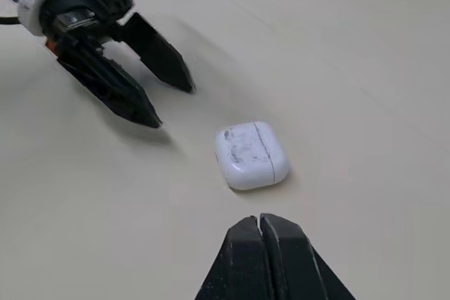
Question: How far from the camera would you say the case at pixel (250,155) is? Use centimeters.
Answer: 23.9 cm.

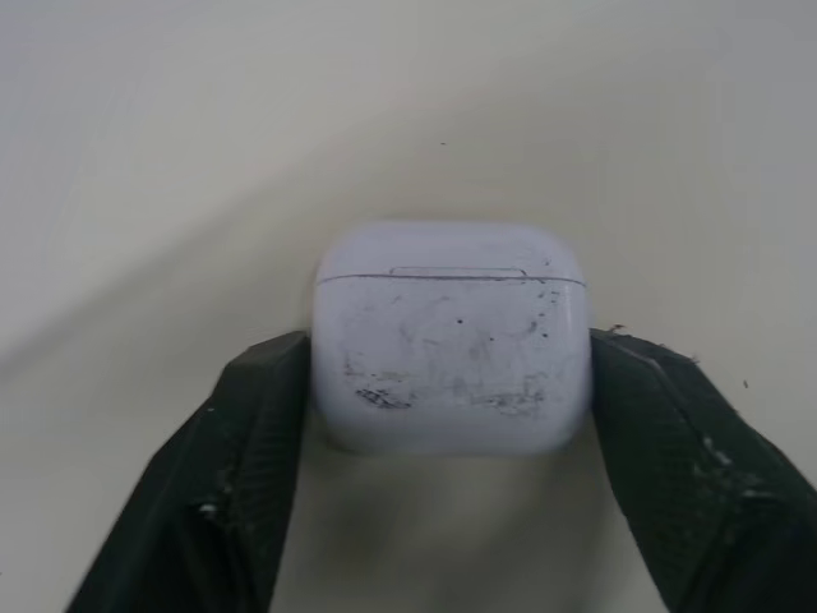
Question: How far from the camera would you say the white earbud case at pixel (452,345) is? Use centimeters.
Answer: 8.2 cm.

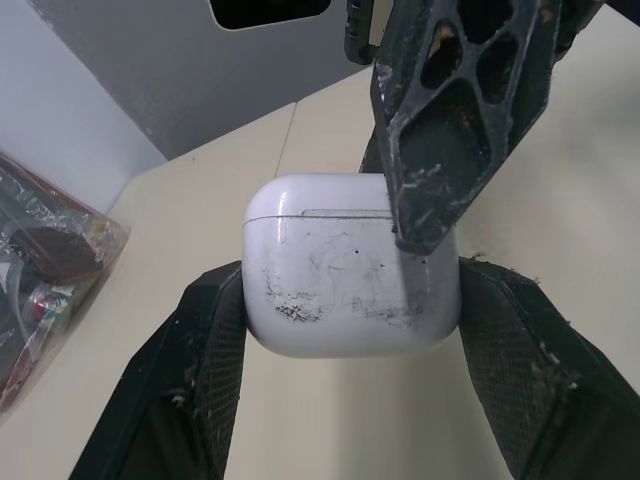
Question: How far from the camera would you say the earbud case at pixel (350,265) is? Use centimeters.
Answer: 8.3 cm.

